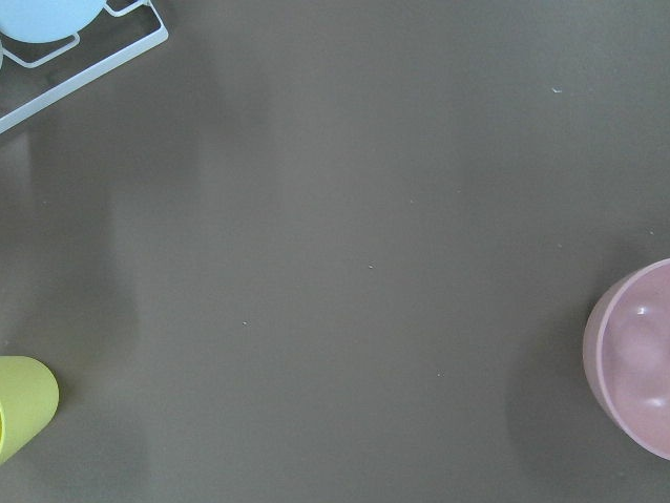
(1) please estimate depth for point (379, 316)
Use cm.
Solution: Estimated at 36 cm.
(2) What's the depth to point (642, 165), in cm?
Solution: The camera is 38 cm from point (642, 165).
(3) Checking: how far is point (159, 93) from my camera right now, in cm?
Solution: I'd say 36 cm.
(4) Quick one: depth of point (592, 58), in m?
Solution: Roughly 0.38 m.
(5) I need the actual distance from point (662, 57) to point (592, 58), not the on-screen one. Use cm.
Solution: About 6 cm.
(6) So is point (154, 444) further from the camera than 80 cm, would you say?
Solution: No
